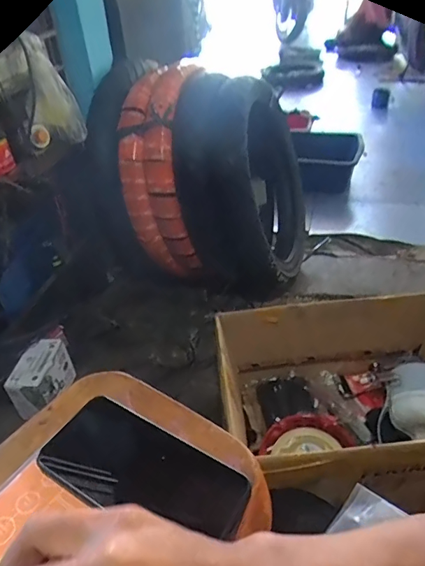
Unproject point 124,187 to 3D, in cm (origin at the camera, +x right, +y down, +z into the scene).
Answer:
(-20.2, -22.0, 104.2)

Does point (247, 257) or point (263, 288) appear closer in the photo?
point (247, 257)

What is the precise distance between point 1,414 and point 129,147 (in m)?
0.66

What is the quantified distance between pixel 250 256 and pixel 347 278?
398 mm

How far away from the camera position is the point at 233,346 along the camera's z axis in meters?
0.92

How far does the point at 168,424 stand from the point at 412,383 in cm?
59.7

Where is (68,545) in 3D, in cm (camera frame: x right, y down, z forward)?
(-7.5, 13.7, 23.7)

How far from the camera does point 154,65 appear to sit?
3.808 feet

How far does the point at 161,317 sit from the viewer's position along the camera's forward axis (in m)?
1.20

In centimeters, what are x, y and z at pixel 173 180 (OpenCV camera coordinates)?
(-9.0, -23.3, 102.9)

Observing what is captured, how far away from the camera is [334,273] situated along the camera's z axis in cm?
133.5

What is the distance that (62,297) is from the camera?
1140 millimetres

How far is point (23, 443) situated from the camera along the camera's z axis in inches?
15.89

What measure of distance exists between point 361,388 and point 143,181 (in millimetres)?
670

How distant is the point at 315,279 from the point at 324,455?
76.4 centimetres

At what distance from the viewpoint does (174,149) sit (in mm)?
1003

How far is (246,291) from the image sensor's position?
3.963 ft

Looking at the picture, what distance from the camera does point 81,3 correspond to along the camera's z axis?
1034 millimetres

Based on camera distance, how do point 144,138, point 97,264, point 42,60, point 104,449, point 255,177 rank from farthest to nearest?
point 255,177 → point 97,264 → point 144,138 → point 42,60 → point 104,449

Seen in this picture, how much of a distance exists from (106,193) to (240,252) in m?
0.34

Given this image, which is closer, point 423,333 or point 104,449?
point 104,449

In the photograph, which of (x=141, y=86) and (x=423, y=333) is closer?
(x=423, y=333)

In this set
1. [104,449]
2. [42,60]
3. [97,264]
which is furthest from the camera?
[97,264]
